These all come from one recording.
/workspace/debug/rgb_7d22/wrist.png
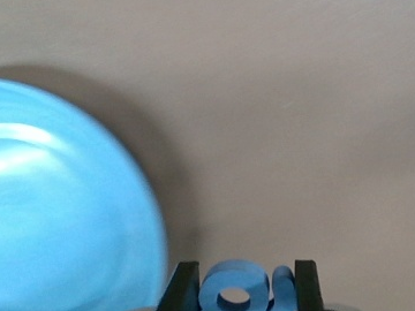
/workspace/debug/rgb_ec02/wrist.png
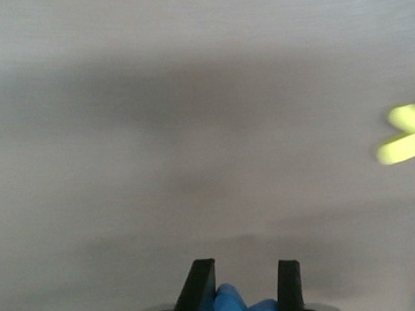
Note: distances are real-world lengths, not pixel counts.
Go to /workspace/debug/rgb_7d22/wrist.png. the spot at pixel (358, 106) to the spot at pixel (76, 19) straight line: 0.169 metres.
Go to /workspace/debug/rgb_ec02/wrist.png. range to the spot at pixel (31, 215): 0.205 metres.
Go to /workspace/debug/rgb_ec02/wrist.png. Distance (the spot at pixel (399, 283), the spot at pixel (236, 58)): 0.119 metres.
